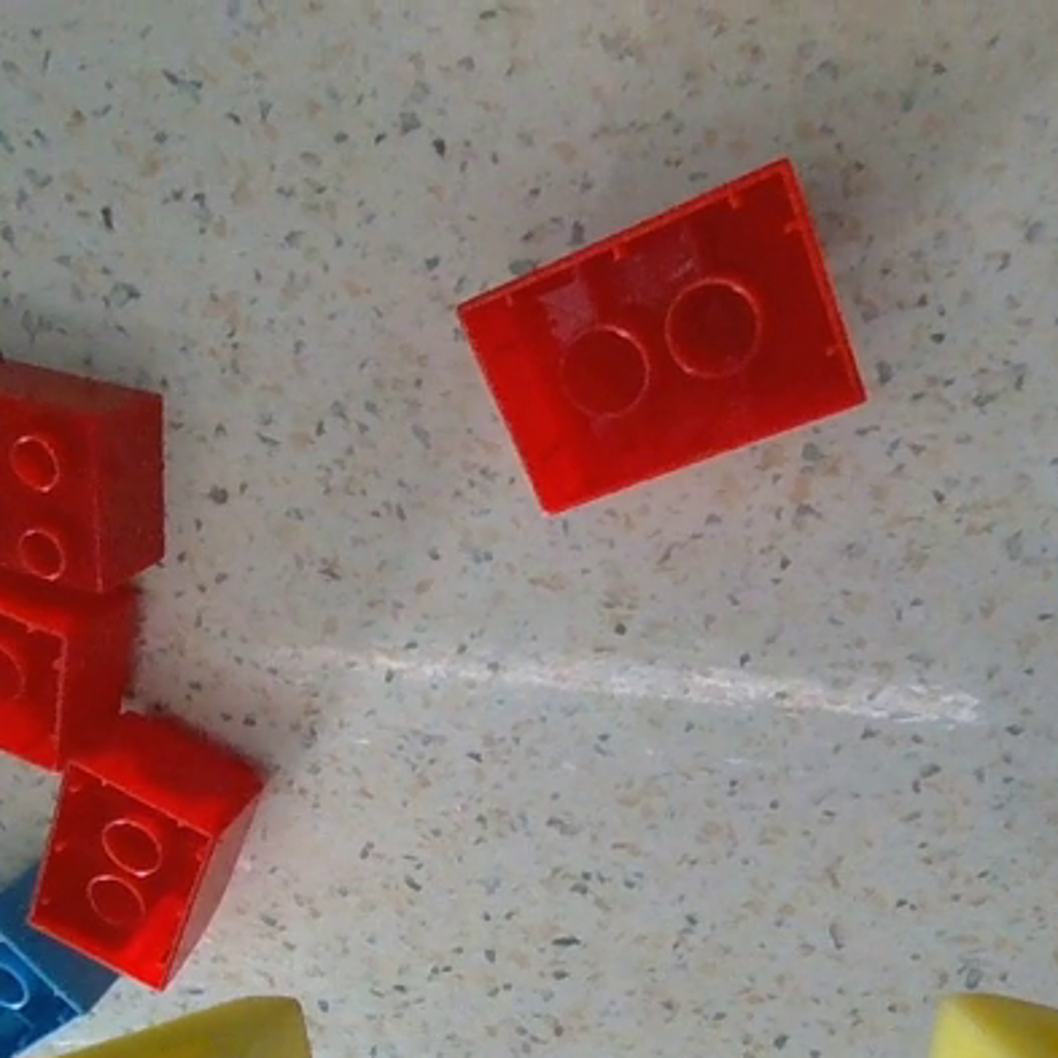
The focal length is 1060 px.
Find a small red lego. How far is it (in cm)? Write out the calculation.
Location: (679, 343)
Endpoints: (502, 409), (827, 279)
Size in the image = sqrt((827 - 502)^2 + (409 - 279)^2) = 350 px
Actual size ≈ 4.7 cm
Depth = focal length * actual size / size in the image = 1060 * 4.7 / 350 = 14.2 cm
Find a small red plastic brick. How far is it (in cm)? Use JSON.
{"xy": [1, 464], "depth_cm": 17.3}
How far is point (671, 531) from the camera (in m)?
0.175
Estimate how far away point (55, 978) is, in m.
0.223
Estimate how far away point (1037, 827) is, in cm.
18.3
